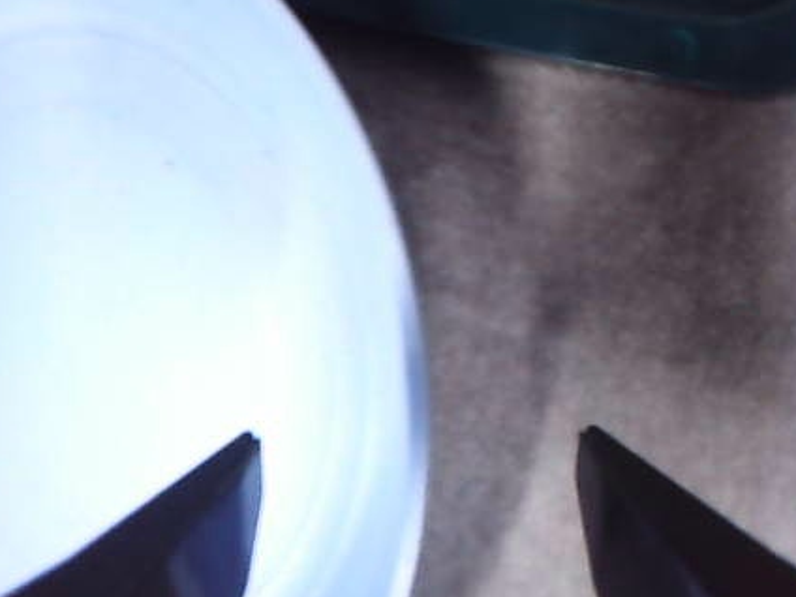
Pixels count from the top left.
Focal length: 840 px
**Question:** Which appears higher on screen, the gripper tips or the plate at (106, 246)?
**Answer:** The plate at (106, 246) is higher in the photo.

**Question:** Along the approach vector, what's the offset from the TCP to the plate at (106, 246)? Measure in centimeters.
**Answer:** 7.0 centimeters or so.

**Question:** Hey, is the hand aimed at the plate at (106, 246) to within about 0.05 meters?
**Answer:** no

